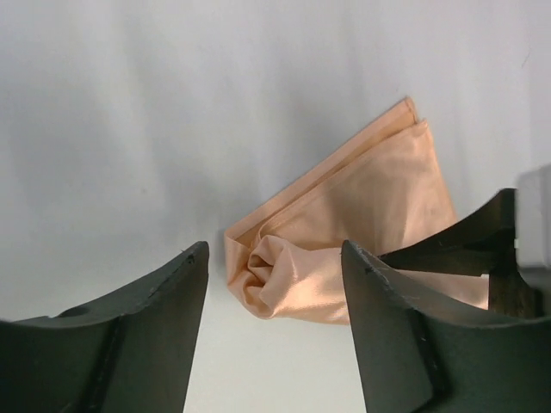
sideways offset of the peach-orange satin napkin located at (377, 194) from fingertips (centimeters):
right by 7.3
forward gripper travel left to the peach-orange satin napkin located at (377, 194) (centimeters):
8.0
